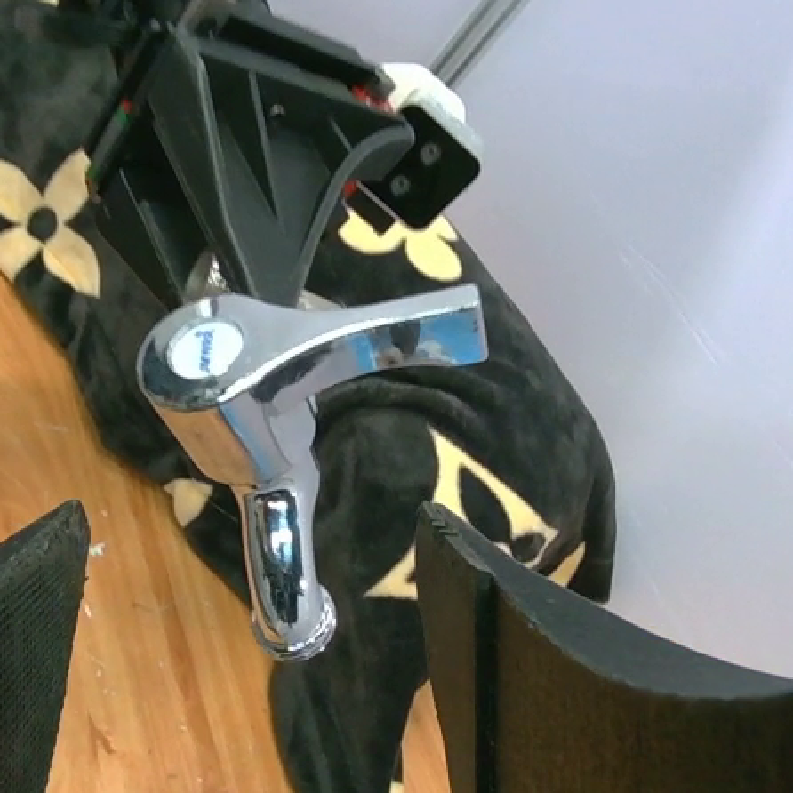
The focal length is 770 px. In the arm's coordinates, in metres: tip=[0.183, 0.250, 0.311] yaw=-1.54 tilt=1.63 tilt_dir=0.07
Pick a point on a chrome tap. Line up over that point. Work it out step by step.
Chrome tap: at (285, 409)
Where the gripper would land: left of the picture
Gap right in the picture ≈ -0.005 m (measured in the arm's xy plane; from this camera angle, the point appears right of the landing spot)
Gap up in the picture ≈ 0.014 m
Picture right, in the arm's axes = (cos(yaw), sin(yaw)) = (cos(-1.54), sin(-1.54)) = (0.031, -1.000)
Picture up, in the arm's axes = (-sin(yaw), cos(yaw)) = (1.000, 0.031)
Move = gap right × picture right + gap up × picture up = -0.005 × (0.031, -1.000) + 0.014 × (1.000, 0.031) = (0.014, 0.005) m
Goal = tip + move = (0.183, 0.250) + (0.014, 0.005) = (0.197, 0.255) m
Distance to move = √(0.014² + 0.005²) = 0.015 m
Lined up already (within 0.02 m)? 0.015 < 0.02, so yes
